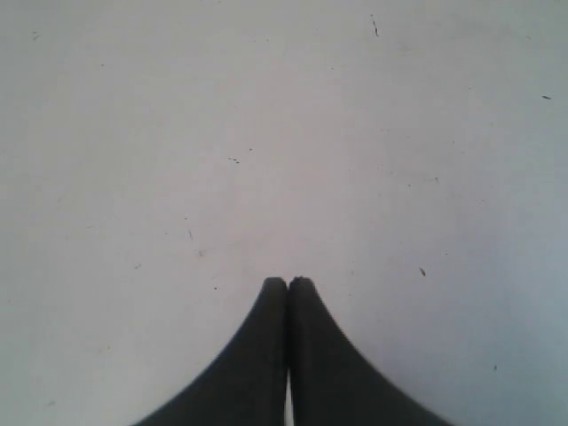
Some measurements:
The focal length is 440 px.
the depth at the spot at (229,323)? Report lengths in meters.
0.206 m.
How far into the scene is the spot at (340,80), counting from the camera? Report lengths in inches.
13.3 in.
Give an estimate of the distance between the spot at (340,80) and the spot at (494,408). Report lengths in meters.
0.238 m.
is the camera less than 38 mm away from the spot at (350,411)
Nope.
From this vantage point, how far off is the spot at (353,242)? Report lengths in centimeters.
23.9 cm.
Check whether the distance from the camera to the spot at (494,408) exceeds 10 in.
Nope.
